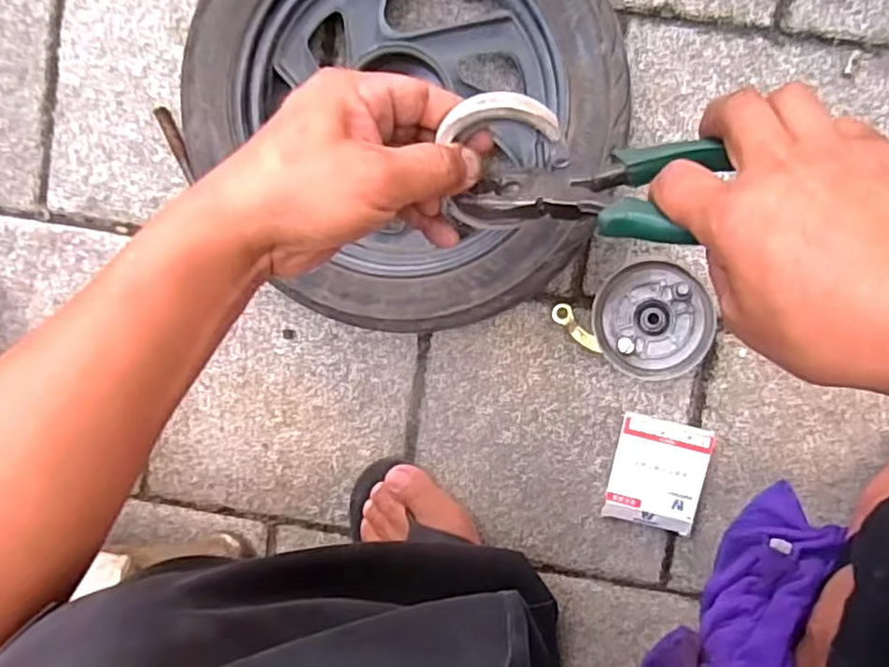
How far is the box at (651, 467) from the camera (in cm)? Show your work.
Edge pixels: (671, 421), (646, 526)
Physical size ≈ 9.8 cm
Size in the image = √((671 - 646)² + (526 - 421)²) = 108 px
Focal length ≈ 670 px
Distance from the camera = focal length × physical size / size in the image = 670 × 9.8 / 108 = 60.8 cm
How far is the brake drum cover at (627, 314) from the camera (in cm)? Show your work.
Edge pixels: (553, 321), (718, 321)
Physical size ≈ 14.3 cm
Size in the image = 718 - 553 = 165 px
Distance from the camera = focal length × physical size / size in the image = 670 × 14.3 / 165 = 58.1 cm
